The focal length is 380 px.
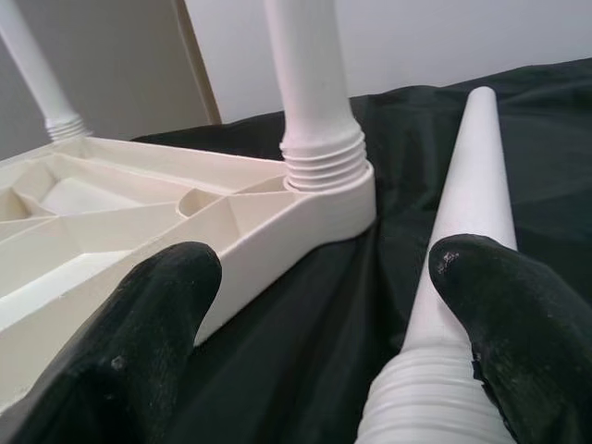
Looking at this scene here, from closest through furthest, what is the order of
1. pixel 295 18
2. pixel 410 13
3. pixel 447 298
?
pixel 447 298 → pixel 295 18 → pixel 410 13

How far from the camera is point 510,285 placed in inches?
2.86

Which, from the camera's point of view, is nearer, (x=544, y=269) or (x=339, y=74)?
(x=544, y=269)

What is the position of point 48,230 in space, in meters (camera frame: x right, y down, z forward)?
(-0.158, 0.008, 0.238)

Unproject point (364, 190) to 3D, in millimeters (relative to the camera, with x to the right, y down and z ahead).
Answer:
(35, -14, 189)

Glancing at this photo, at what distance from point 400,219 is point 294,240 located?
2.62 inches

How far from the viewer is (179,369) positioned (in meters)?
0.077

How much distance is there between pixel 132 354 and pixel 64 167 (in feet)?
1.393

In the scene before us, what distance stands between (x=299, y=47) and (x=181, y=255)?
4.62 inches

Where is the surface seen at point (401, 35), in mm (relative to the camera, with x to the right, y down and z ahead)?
(130, -222, 452)

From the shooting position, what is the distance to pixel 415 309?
114 mm

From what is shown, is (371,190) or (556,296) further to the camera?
(371,190)

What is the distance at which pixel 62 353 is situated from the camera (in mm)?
62

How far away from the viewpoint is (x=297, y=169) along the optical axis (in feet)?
0.613

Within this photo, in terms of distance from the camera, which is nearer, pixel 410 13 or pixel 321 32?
pixel 321 32

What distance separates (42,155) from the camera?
16.56 inches

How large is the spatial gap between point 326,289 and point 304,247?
2.7 cm

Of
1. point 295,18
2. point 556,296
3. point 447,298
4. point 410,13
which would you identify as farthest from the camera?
point 410,13

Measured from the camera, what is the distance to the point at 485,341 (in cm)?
7.6

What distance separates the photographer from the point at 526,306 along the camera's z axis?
0.068m

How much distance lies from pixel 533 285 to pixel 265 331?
0.102 meters

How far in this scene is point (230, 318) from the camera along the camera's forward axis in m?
0.157

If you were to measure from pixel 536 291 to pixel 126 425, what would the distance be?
0.075 metres
